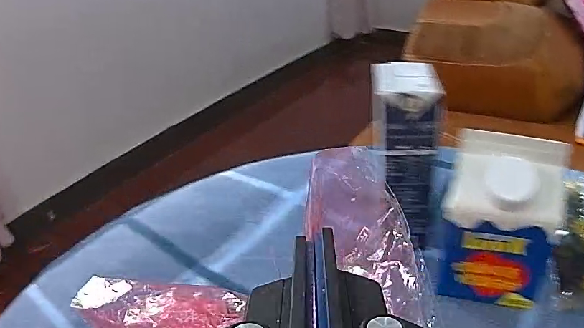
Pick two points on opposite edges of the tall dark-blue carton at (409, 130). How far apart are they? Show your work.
Physical size ≈ 13.5 cm
Edge pixels: (406, 61), (414, 245)
Size in the image = √((414 − 406)² + (245 − 61)²) = 184 px
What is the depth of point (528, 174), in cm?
23.0
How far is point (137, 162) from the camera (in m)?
1.568
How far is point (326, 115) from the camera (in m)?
1.980
